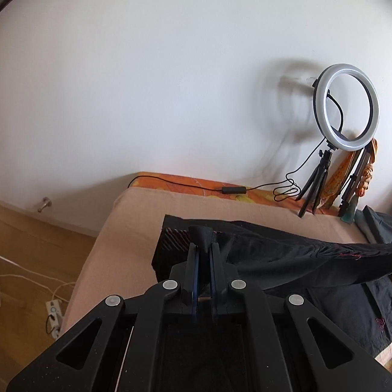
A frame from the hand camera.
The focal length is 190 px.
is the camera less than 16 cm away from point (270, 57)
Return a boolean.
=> false
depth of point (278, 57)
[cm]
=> 35.1 cm
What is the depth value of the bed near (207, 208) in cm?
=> 44.0 cm
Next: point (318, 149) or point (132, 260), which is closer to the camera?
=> point (132, 260)
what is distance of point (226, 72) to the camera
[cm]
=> 39.3 cm
